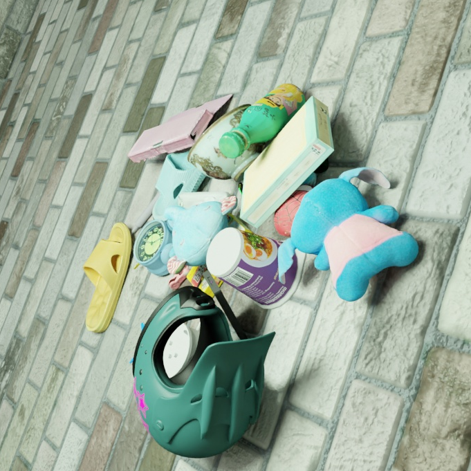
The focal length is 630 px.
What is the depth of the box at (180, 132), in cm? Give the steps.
Endpoints: (131, 147), (232, 96)
True span ≈ 25.3 cm
Span in pixels = sqrt((232 - 131)^2 + (147 - 96)^2) = 113 px
Distance from the camera = focal length * true span / span in pixels = 630 * 25.3 / 113 = 141.1 cm
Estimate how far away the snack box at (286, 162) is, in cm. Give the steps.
Endpoints: (329, 116), (239, 214)
True span ≈ 22.1 cm
Span in pixels = sqrt((329 - 239)^2 + (214 - 116)^2) = 133 px
Distance from the camera = focal length * true span / span in pixels = 630 * 22.1 / 133 = 104.7 cm
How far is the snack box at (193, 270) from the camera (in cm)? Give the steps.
Endpoints: (243, 221), (197, 287)
True span ≈ 15.1 cm
Span in pixels = sqrt((243 - 197)^2 + (287 - 221)^2) = 80 px
Distance from the camera = focal length * true span / span in pixels = 630 * 15.1 / 80 = 118.9 cm
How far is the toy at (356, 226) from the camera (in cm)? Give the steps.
Endpoints: (281, 280), (390, 206)
True span ≈ 19.3 cm
Span in pixels = sqrt((390 - 281)^2 + (280 - 206)^2) = 132 px
Distance from the camera = focal length * true span / span in pixels = 630 * 19.3 / 132 = 92.1 cm
